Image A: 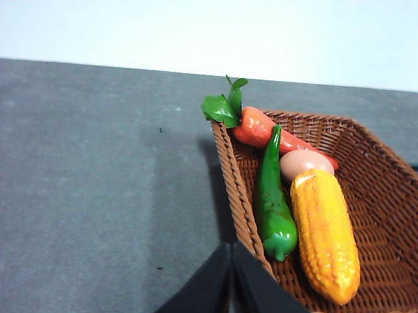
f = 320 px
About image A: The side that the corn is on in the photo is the right.
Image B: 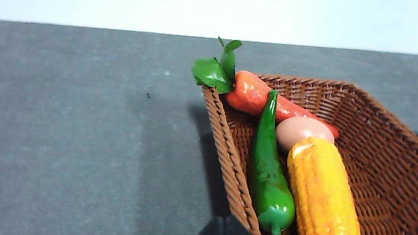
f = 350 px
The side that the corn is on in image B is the right.
